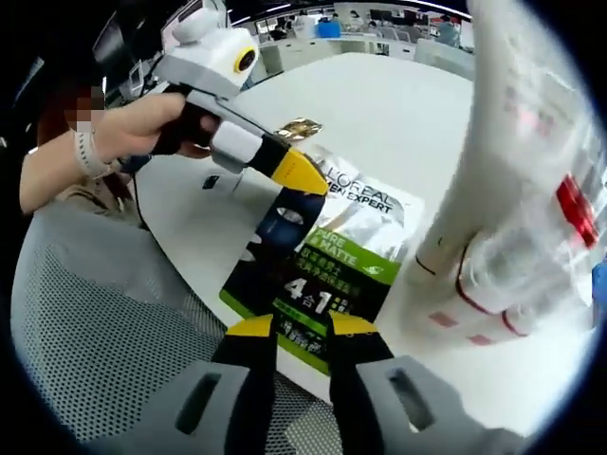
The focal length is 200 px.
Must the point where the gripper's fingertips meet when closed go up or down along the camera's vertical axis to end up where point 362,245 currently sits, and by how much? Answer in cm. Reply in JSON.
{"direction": "up", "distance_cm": 4.1}

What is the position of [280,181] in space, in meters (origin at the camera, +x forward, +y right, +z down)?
(0.143, -0.016, -0.033)

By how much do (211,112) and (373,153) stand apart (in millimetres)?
187

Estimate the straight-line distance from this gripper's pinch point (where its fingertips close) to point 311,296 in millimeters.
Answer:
12

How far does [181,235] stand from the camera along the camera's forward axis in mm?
200

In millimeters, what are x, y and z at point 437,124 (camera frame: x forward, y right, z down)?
(250, 232, -175)

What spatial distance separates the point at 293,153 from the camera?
0.441ft

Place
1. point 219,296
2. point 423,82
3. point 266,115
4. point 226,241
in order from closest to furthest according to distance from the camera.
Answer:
1. point 219,296
2. point 226,241
3. point 266,115
4. point 423,82

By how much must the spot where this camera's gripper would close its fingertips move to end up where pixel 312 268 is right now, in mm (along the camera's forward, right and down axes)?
(18, -3, -24)

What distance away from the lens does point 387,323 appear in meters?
0.122

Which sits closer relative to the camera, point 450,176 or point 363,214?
point 363,214

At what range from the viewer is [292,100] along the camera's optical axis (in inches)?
14.04

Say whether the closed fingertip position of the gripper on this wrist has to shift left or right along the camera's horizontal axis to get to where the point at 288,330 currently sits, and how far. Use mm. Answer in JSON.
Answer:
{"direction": "left", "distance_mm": 21}

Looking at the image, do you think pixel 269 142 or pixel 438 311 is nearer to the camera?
pixel 438 311

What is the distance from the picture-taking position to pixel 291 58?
2.043 m

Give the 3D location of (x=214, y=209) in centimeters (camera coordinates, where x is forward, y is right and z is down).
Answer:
(21.2, -9.9, -1.9)

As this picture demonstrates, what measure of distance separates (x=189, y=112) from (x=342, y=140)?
7.63 inches

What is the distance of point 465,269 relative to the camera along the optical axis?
57mm

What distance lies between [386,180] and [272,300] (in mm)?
162

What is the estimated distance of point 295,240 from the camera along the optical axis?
6.22 inches

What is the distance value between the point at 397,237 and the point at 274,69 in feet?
12.161

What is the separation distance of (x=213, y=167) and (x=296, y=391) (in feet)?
0.931

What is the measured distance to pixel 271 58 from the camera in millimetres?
2433

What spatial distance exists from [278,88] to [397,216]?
1.500ft

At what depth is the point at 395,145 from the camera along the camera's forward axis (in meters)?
0.226

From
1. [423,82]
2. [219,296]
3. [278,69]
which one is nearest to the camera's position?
[219,296]

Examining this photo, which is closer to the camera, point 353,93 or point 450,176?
point 450,176
